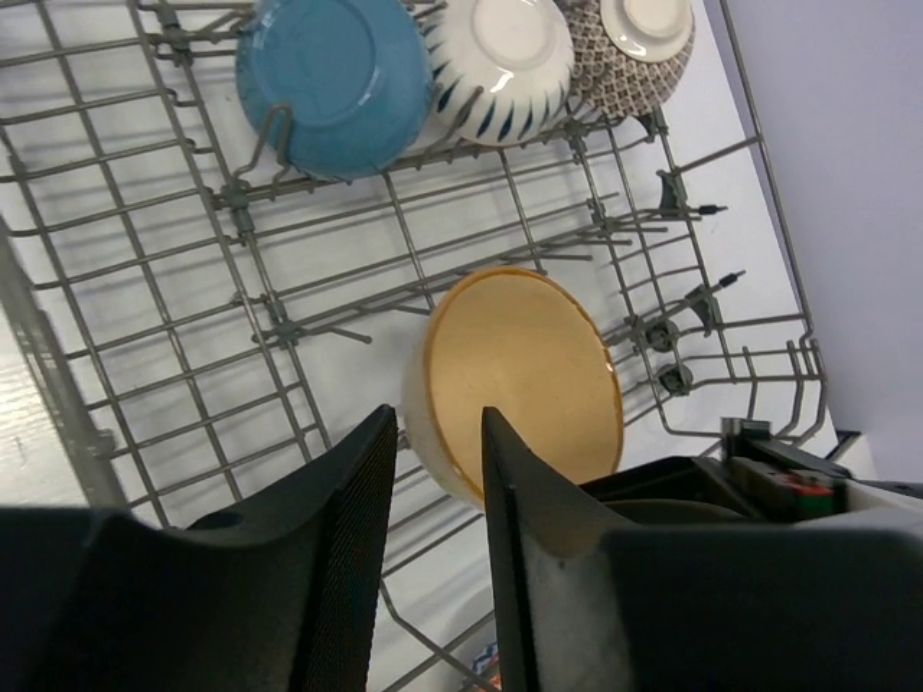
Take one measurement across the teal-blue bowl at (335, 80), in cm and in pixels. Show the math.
Physical size ~ 11.2 cm
Opposite edges: (237, 90), (433, 90)
Size in pixels = 433 - 237 = 196 px
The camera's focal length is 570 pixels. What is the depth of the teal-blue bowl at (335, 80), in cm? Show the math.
Depth = focal length * physical size / size in pixels = 570 * 11.2 / 196 = 32.6 cm
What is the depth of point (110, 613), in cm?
3.9
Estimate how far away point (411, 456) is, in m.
0.431
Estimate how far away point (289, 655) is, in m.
0.071
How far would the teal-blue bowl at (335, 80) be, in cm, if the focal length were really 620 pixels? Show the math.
Depth = focal length * physical size / size in pixels = 620 * 11.2 / 196 = 35.4 cm
